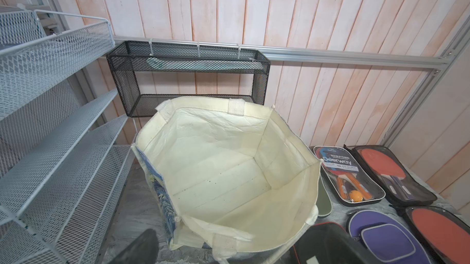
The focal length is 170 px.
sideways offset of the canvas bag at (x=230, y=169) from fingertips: Left 3 cm
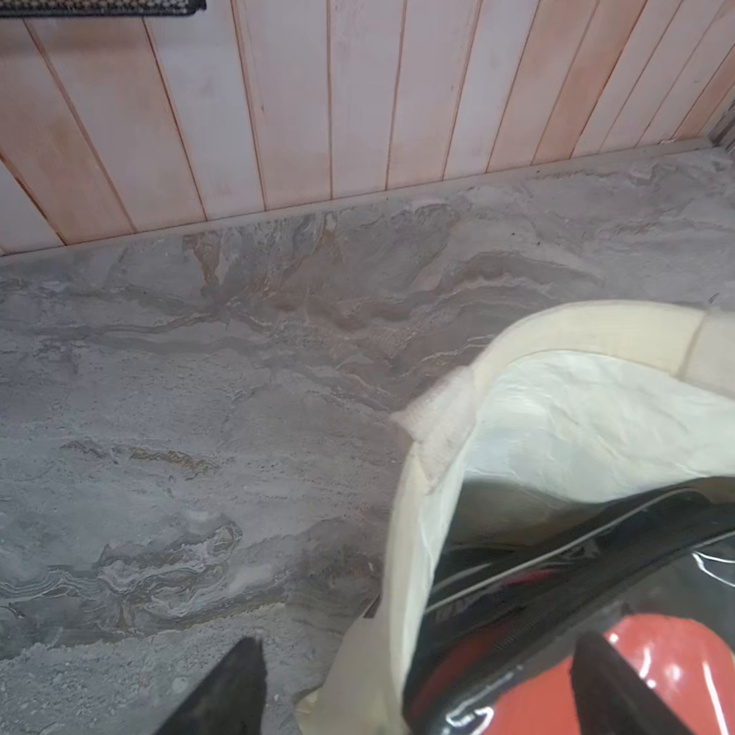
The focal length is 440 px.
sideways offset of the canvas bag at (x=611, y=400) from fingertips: Right 10 cm
